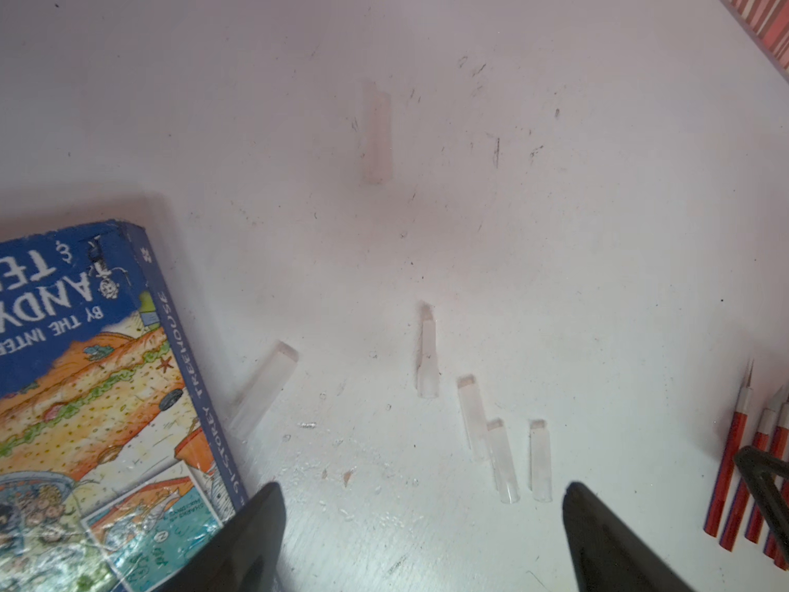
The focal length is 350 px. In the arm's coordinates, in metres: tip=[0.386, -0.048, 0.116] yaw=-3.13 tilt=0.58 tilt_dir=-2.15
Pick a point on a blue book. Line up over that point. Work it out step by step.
Blue book: at (56, 406)
Spot straight below the gripper: (358, 408)
Gap right in the image ≈ -0.115 m
Gap up in the image ≈ 0.017 m
Image right, in the arm's axes = (cos(yaw), sin(yaw)) = (cos(-3.13), sin(-3.13)) = (-1.000, -0.012)
Image up, in the arm's axes = (-sin(yaw), cos(yaw)) = (0.012, -1.000)
Move = gap right × image right + gap up × image up = -0.115 × (-1.000, -0.012) + 0.017 × (0.012, -1.000) = (0.115, -0.016) m
Goal = tip + move = (0.386, -0.048) + (0.115, -0.016) = (0.501, -0.064) m
Length of the move = √(0.115² + (-0.016)²) = 0.116 m
Lined up already (within 0.02 m)? 0.116 ≥ 0.02, so no
